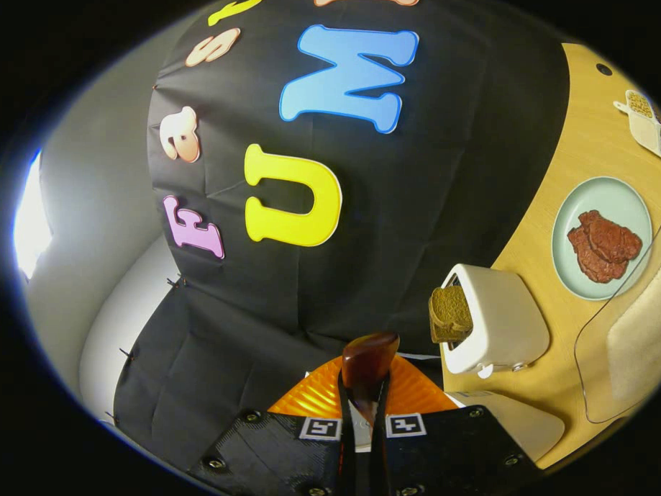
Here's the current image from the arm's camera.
d(the surface at (290,365), the surface at (452,176)) ... 955 millimeters
distance from camera to the surface at (349,373) ... 93 millimeters
far object the surface at (462,385) vs the surface at (290,259) ... the surface at (290,259)
viewer distance to the surface at (290,365) ... 851 millimeters
the surface at (478,173) camera range ... 404 millimeters
distance camera to the surface at (315,104) ... 426 millimeters
the surface at (452,176) camera range ... 432 millimeters
